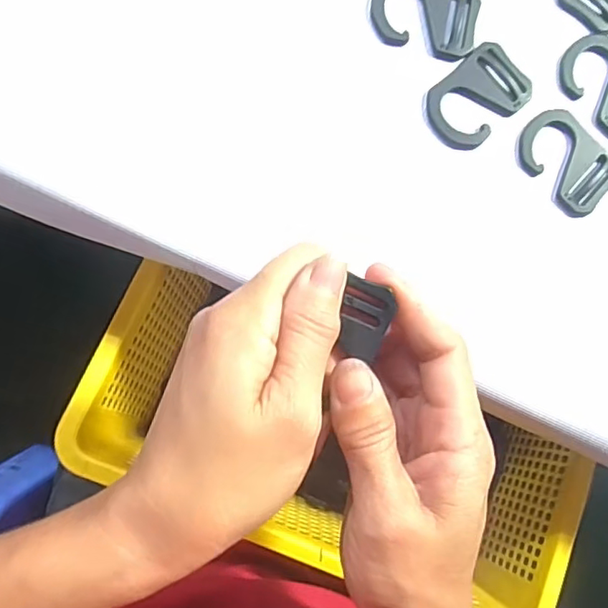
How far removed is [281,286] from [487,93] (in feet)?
0.488

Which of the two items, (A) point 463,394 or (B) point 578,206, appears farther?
(B) point 578,206

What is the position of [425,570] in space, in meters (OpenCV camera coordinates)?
(0.040, 0.088, 0.179)

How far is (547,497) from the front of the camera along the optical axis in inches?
13.70

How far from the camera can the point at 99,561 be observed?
0.179 metres

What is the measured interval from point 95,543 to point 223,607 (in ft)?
0.388

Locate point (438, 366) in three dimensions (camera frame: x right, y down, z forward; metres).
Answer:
(0.048, 0.022, 0.197)

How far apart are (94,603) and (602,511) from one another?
1.526 m

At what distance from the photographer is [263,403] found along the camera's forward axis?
174mm

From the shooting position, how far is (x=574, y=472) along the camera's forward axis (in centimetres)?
33.4

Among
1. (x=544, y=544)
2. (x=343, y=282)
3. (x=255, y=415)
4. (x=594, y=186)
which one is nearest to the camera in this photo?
(x=255, y=415)

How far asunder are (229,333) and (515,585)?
282 millimetres

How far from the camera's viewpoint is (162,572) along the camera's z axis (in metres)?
0.178

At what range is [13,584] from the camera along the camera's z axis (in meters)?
0.183

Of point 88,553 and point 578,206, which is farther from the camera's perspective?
point 578,206

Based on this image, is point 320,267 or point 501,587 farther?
point 501,587

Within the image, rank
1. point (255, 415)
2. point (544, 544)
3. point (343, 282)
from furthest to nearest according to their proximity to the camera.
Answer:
point (544, 544) → point (343, 282) → point (255, 415)

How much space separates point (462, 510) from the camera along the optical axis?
0.180 meters

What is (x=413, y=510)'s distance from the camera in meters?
0.177

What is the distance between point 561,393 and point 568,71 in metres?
1.987

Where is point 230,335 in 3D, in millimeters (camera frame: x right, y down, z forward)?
(-22, 10, 178)

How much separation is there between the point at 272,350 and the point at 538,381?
201.7cm

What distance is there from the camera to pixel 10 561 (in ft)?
0.619
